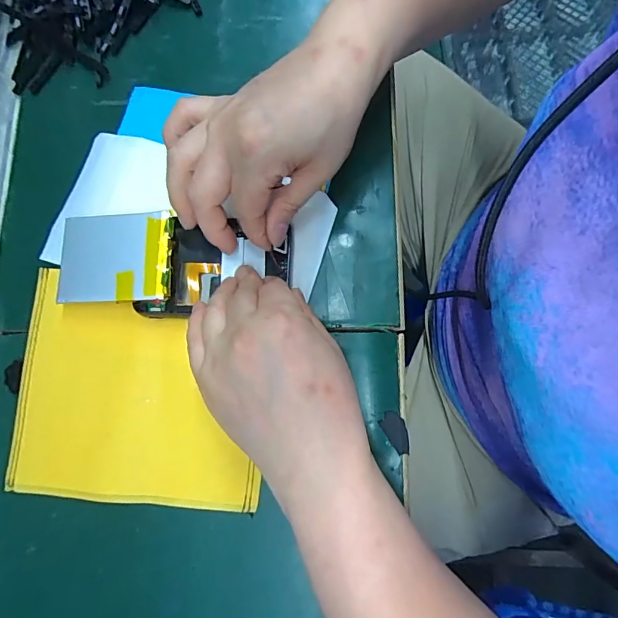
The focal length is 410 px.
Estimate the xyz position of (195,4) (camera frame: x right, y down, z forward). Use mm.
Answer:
(-94, -252, 343)

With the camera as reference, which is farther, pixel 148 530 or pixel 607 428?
pixel 148 530

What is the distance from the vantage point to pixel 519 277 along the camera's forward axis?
252 millimetres

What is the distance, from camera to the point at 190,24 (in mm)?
343

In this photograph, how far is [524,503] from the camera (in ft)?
1.32

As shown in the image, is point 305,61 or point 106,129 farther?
point 106,129

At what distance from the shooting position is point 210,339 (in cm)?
22.7

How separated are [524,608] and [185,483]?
387 millimetres

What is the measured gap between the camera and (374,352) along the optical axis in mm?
282

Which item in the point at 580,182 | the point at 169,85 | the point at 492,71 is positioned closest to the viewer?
the point at 580,182

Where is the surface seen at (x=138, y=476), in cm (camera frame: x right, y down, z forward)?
(-11.4, 11.2, 27.6)

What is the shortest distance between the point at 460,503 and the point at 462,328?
180 mm

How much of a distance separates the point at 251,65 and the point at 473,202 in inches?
11.02

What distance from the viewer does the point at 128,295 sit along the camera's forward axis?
0.28 m

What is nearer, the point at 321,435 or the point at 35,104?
the point at 321,435

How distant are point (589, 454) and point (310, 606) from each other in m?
0.19

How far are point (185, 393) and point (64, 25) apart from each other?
0.31m

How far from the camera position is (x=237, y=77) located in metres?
0.33

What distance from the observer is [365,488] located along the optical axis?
0.20m

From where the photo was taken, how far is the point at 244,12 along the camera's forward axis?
34.0cm

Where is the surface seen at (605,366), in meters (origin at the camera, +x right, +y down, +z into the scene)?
(0.147, 0.029, 0.205)

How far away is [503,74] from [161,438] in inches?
29.47

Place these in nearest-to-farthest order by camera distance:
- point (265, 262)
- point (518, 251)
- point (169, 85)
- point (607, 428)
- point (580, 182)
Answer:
point (607, 428) < point (580, 182) < point (518, 251) < point (265, 262) < point (169, 85)
